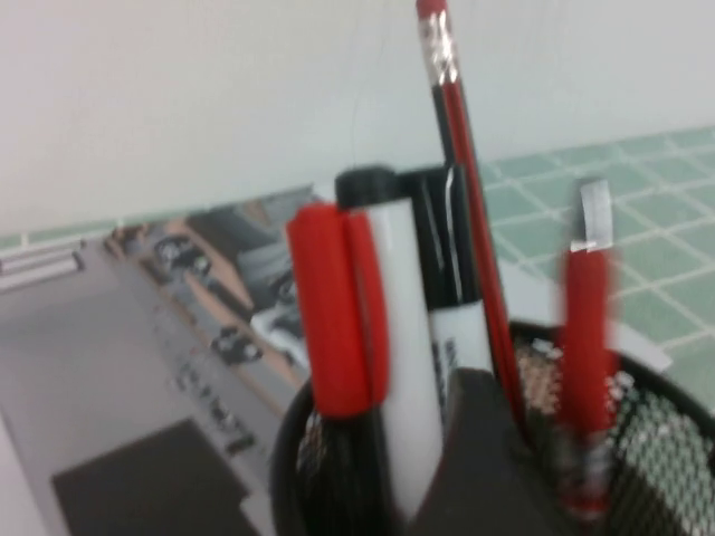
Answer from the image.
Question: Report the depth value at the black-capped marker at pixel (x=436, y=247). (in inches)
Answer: 5.2in

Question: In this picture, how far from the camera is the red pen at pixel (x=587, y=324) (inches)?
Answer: 5.7in

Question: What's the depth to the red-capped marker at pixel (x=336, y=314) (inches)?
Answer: 4.8in

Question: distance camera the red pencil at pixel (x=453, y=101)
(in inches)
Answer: 5.7in

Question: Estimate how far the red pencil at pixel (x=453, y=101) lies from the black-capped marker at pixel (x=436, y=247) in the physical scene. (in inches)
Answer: 1.3in

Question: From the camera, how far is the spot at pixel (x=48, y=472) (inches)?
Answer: 8.8in

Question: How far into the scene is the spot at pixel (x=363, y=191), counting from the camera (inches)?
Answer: 4.9in

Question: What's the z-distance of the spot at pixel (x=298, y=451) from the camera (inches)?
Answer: 5.0in

